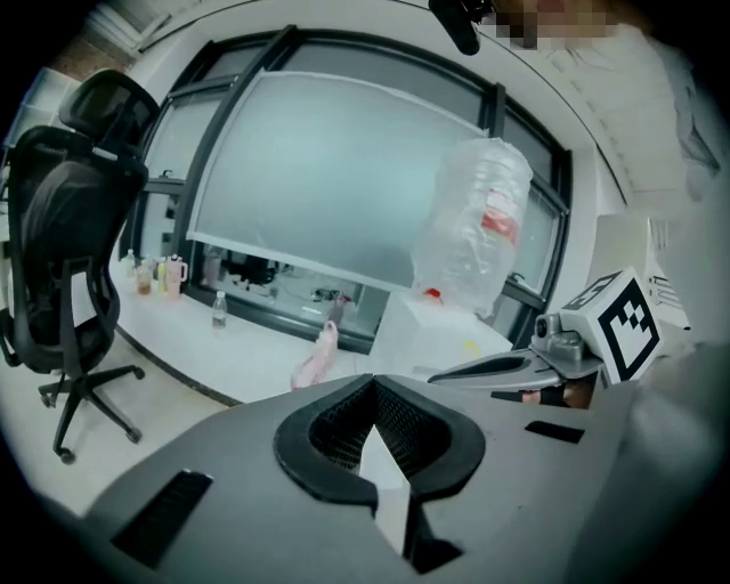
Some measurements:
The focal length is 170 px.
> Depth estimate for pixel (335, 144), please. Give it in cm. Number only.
74.5
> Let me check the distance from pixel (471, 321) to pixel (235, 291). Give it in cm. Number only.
133.2
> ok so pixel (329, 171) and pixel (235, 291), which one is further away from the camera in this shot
pixel (235, 291)
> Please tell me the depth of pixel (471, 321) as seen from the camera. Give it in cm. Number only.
37.9
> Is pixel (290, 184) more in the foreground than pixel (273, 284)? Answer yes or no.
Yes
